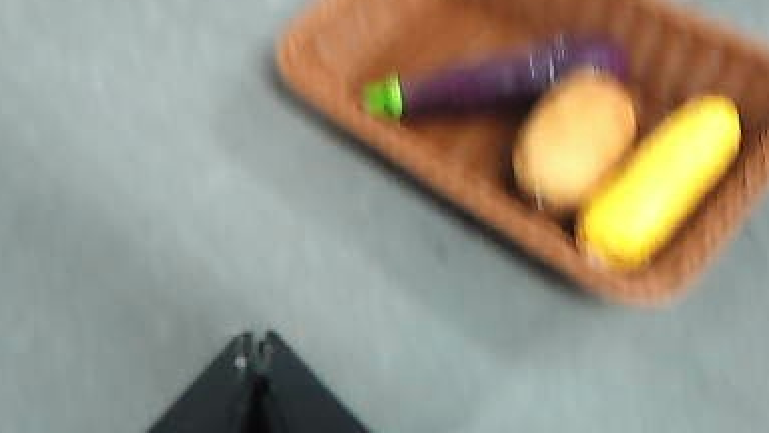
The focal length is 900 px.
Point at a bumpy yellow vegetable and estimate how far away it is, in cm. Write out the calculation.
Pixel: (636, 212)
Edge pixels: (632, 152), (694, 209)
Size in the image = √((694 − 632)² + (209 − 152)²) = 84 px
Physical size ≈ 4.7 cm
Depth = focal length × physical size / size in the image = 900 × 4.7 / 84 = 50.4 cm
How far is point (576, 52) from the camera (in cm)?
60.4
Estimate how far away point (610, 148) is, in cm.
55.7
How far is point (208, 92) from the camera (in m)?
0.69
